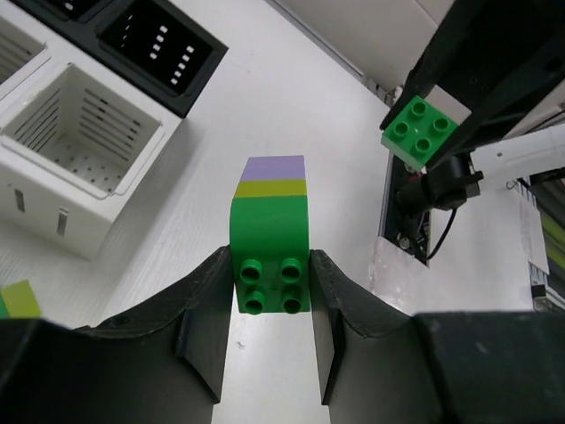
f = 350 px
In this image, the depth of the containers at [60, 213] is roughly 25.2 centimeters.
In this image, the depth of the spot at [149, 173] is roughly 39.9 centimeters.
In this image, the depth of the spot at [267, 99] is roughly 54.5 centimeters.
